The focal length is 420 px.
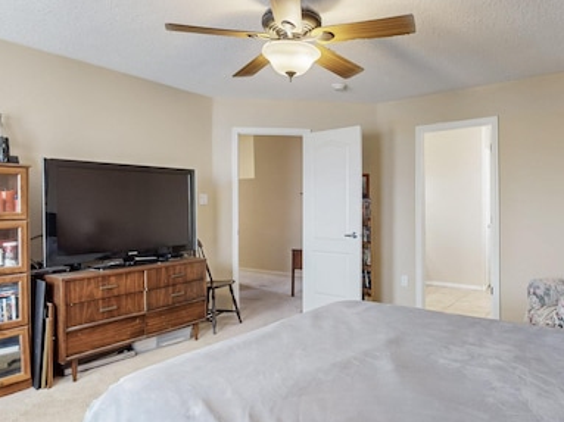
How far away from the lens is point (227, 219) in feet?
15.3

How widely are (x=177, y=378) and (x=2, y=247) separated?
6.85 ft

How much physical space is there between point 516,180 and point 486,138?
2.36 meters

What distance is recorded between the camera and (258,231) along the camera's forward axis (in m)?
7.54

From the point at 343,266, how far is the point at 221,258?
4.46 ft

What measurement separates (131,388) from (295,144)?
6032 millimetres

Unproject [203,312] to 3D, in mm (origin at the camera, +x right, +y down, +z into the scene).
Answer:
(-696, 922, 3849)

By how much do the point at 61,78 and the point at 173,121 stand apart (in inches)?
42.4

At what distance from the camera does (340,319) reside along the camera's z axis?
6.98 feet

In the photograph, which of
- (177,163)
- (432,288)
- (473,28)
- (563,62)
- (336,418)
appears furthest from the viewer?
(432,288)

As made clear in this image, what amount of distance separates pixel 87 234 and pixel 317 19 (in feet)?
7.49

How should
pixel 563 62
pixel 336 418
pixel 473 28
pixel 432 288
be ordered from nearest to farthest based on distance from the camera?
pixel 336 418 → pixel 473 28 → pixel 563 62 → pixel 432 288

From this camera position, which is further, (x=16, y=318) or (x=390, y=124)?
(x=390, y=124)

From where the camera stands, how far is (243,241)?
303 inches

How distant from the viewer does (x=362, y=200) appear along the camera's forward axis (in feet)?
14.4

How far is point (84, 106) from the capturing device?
3608 mm

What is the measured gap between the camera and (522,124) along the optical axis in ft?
12.4

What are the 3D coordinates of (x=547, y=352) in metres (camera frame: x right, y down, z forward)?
(1.08, 0.57, 1.64)

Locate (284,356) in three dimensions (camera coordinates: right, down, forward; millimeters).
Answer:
(16, 559, 1609)

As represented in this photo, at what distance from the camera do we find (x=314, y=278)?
182 inches

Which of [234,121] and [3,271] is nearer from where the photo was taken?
[3,271]

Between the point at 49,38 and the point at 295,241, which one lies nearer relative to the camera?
the point at 49,38

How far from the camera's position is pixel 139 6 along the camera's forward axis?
2.53m
